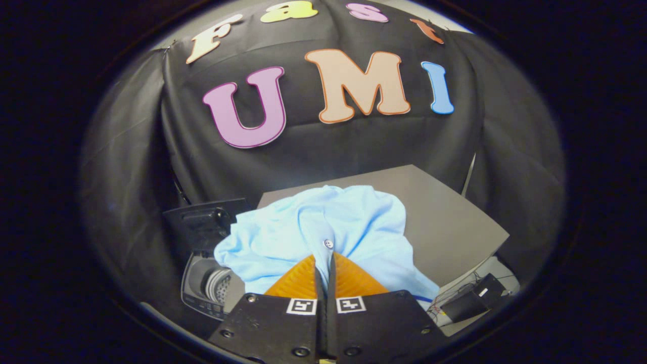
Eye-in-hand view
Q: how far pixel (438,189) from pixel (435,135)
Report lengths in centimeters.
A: About 45.8 centimeters apart.
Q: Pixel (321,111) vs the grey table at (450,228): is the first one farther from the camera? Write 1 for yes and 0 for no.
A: 1
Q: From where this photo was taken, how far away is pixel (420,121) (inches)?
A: It's about 19.9 inches away.
